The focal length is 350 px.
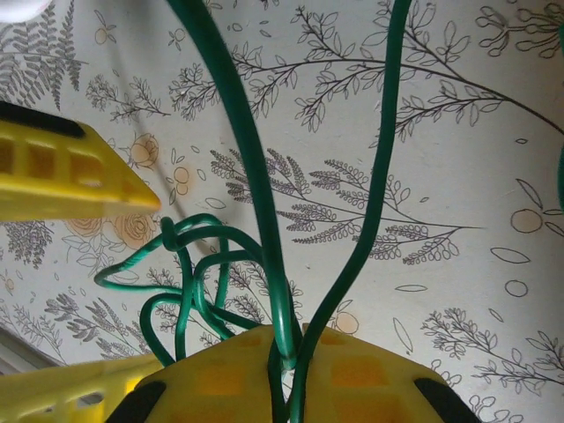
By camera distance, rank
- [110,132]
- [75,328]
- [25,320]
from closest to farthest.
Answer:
[110,132]
[75,328]
[25,320]

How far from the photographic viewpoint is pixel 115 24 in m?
0.17

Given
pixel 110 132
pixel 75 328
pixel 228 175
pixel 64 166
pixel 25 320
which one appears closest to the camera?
pixel 64 166

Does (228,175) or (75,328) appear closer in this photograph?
(228,175)

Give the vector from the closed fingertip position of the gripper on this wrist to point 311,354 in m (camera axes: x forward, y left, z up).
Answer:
(-0.021, -0.005, 0.005)

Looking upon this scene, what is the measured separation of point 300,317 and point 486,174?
90 millimetres

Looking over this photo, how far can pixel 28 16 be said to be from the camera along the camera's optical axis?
0.599 ft

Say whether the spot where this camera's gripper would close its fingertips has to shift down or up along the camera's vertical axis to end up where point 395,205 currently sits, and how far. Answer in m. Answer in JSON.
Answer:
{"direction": "up", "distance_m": 0.038}

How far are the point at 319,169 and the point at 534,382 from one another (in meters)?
0.10

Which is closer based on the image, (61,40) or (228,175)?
(228,175)

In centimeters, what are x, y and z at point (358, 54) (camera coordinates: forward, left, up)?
(12.5, -2.7, 5.8)

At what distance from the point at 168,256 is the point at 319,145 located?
9.5 centimetres

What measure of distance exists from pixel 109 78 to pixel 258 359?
0.17m

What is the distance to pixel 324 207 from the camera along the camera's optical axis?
137 millimetres

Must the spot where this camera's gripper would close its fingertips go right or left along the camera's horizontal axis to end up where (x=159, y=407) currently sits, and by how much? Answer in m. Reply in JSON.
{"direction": "left", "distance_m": 0.022}

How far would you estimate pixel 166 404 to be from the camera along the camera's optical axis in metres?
0.06

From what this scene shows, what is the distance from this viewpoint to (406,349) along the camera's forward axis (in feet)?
0.43

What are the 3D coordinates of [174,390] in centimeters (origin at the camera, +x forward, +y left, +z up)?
(6.0, 1.9, -3.2)

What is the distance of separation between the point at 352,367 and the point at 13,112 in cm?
11.6

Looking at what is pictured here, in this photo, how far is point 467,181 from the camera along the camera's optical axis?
0.379ft

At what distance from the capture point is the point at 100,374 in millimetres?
107

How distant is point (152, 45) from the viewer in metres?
0.16

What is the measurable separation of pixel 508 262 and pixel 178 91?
151mm

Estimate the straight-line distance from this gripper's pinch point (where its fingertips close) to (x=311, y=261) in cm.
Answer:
5.2

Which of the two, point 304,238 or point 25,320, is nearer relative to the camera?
point 304,238

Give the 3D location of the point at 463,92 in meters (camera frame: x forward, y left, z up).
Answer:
(0.113, -0.059, 0.039)

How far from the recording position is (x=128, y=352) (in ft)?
0.64
